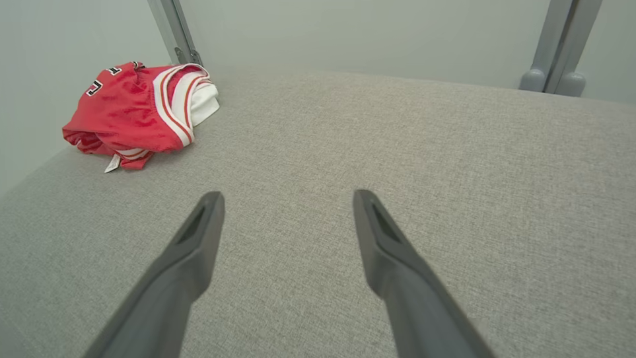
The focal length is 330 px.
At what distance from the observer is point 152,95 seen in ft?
1.217

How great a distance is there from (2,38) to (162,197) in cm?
63.5

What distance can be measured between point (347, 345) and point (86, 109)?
388mm

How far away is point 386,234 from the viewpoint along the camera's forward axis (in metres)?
0.094

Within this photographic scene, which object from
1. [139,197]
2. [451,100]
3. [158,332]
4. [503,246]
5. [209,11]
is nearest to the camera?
[158,332]

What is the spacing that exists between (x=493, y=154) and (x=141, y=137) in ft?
1.169

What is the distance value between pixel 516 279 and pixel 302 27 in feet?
2.696

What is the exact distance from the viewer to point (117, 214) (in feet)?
1.032

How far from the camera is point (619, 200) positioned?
263 mm

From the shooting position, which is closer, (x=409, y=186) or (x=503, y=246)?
(x=503, y=246)

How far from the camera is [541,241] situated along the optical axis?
243mm

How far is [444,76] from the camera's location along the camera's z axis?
0.798 m

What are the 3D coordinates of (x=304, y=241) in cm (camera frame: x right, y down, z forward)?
(-1.1, 5.0, 26.3)

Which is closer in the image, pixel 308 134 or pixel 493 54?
pixel 308 134

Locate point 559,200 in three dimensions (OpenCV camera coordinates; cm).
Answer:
(18.4, 1.6, 26.8)

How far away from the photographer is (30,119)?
0.651 meters

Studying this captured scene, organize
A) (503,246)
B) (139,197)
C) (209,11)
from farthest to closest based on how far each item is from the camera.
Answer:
1. (209,11)
2. (139,197)
3. (503,246)

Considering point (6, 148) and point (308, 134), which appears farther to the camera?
point (6, 148)

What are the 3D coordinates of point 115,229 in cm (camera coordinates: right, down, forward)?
(-20.3, 5.1, 30.2)

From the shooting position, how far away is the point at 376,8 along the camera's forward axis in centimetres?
76.4

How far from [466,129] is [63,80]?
861 mm

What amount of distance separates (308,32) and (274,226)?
2.435ft

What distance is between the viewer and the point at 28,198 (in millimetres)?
362
